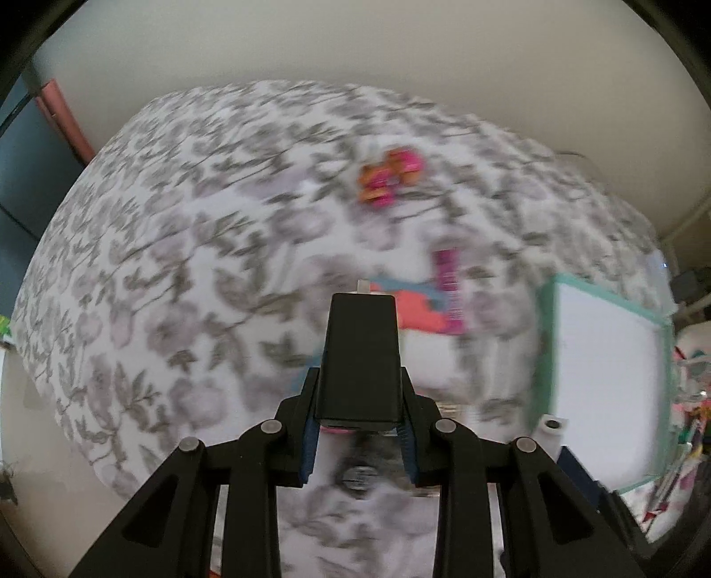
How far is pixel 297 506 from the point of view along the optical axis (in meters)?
0.18

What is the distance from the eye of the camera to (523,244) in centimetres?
26.2

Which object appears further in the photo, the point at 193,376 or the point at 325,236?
the point at 325,236

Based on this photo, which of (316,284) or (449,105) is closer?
(316,284)

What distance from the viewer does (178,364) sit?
8.49 inches

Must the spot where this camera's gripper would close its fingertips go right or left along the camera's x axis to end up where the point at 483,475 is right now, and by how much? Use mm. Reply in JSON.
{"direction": "right", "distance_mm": 32}

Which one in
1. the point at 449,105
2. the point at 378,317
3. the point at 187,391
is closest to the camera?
the point at 378,317

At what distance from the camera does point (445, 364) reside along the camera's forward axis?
19.5cm

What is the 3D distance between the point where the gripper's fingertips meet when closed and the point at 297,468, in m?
0.07

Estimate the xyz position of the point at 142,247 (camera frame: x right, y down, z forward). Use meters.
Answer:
(-0.262, -0.071, 0.257)

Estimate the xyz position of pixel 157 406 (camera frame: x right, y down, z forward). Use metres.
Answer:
(-0.191, 0.097, 0.201)

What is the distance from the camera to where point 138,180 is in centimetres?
30.4

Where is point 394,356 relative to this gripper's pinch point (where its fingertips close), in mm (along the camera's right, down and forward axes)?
(15, -16, -33)

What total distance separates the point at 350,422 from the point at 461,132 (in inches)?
16.24

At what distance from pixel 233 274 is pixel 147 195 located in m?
0.23

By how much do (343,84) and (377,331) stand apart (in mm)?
488

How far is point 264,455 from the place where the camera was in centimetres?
6.3

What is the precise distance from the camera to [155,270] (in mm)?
248

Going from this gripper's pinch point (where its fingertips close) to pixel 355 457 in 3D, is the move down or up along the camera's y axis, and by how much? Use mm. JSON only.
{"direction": "down", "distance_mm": 85}

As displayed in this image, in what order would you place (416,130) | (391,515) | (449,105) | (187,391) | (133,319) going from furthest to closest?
1. (449,105)
2. (416,130)
3. (133,319)
4. (187,391)
5. (391,515)

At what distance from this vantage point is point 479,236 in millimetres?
263

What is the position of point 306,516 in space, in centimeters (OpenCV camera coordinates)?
(-4.0, 17.5, 17.5)

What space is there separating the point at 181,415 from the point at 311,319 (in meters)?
0.15

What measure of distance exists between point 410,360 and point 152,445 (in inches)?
10.15

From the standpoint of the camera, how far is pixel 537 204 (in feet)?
0.92

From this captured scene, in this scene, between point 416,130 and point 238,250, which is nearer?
point 238,250

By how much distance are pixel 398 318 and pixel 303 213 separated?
149 millimetres
